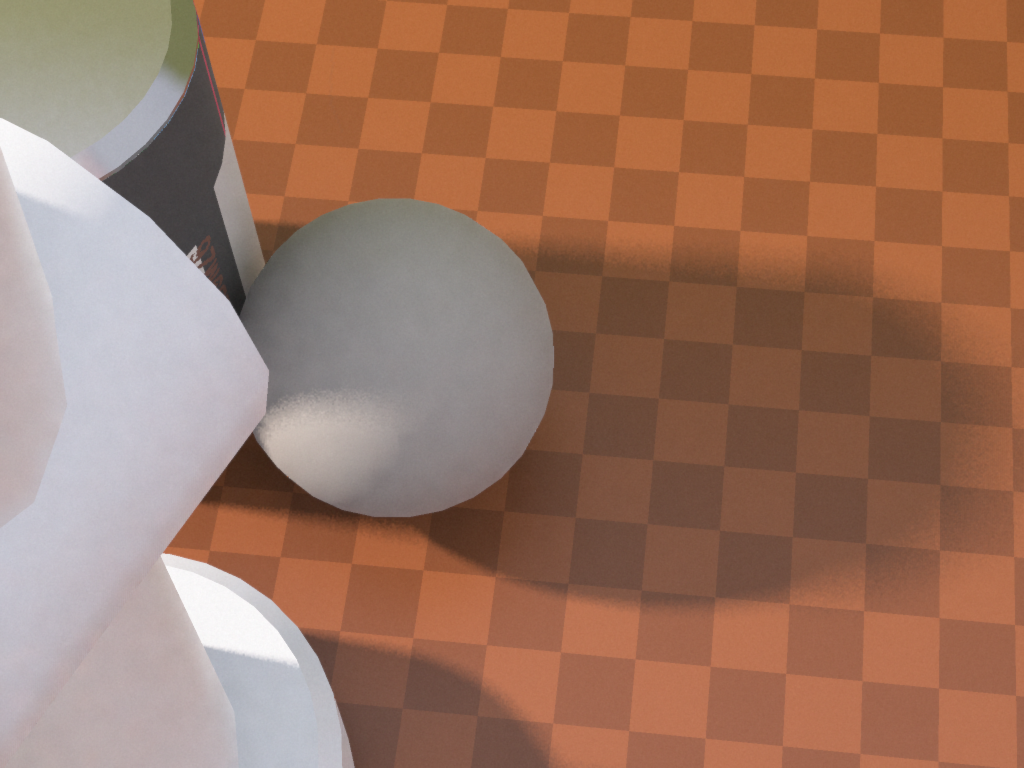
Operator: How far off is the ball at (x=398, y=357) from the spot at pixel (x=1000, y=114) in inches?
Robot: 7.2 in
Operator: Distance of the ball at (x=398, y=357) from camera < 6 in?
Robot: no
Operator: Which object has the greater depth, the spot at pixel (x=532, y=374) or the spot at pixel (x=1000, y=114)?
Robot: the spot at pixel (x=1000, y=114)
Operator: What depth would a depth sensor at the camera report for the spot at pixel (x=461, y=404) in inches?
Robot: 14.6 in
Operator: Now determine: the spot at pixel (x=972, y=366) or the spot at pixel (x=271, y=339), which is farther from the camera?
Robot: the spot at pixel (x=972, y=366)
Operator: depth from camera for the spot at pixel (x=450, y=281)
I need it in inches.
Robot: 14.7 in
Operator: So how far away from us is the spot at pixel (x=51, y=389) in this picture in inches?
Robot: 8.8 in
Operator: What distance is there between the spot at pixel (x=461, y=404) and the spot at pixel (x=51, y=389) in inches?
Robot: 6.1 in
